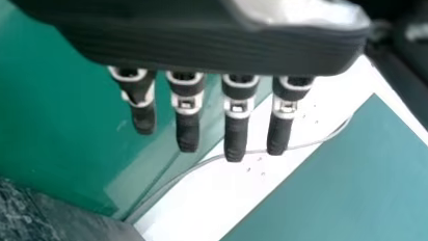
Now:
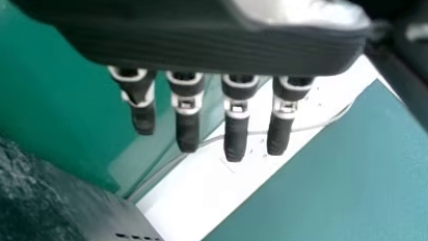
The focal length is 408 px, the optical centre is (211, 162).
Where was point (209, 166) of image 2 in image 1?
[208, 182]
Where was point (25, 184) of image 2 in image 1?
[20, 225]
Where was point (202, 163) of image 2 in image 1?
[201, 180]
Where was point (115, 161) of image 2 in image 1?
[113, 182]
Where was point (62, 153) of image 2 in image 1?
[58, 184]
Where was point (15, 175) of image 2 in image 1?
[10, 216]
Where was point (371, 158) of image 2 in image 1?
[369, 174]
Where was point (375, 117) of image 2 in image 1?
[372, 133]
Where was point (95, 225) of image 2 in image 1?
out of view
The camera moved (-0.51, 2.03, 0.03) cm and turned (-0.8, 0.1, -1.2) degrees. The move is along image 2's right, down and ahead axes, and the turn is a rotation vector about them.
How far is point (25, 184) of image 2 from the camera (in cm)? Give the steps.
Match in image 1: (20, 225)
Lens distortion: too large to triangulate
Estimated depth ~ 23.6 cm
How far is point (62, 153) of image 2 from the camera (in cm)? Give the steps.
Match in image 1: (58, 184)
Lens distortion: too large to triangulate
Estimated depth ~ 35.4 cm
